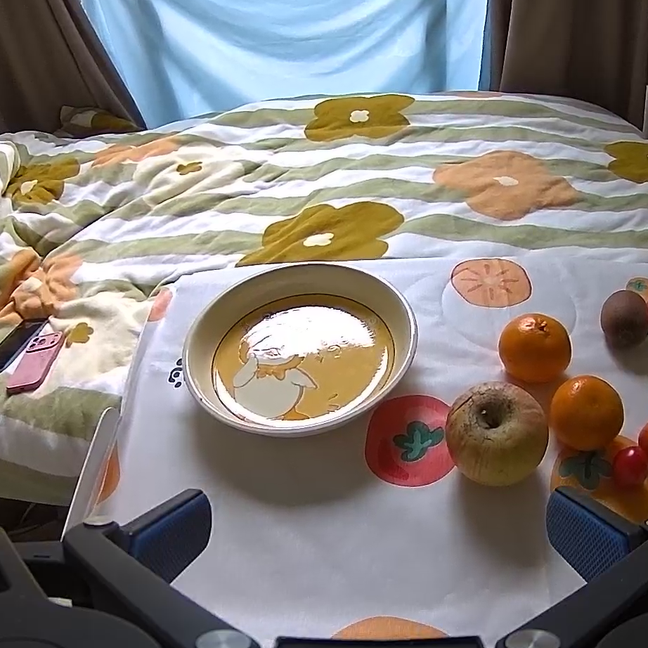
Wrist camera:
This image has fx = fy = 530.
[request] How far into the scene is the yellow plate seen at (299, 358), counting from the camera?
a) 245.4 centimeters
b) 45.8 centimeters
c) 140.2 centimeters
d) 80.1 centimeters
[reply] b) 45.8 centimeters
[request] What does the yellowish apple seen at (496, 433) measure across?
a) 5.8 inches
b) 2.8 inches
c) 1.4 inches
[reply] b) 2.8 inches
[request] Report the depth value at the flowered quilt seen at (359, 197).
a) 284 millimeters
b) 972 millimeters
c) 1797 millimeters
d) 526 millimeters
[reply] b) 972 millimeters
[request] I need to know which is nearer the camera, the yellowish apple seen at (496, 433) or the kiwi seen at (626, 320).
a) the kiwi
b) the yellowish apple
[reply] b) the yellowish apple
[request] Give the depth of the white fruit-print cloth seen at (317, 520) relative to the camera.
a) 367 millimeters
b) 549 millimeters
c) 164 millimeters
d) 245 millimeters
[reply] a) 367 millimeters
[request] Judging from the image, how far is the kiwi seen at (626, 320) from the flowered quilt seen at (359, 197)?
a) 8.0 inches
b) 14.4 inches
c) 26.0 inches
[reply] c) 26.0 inches
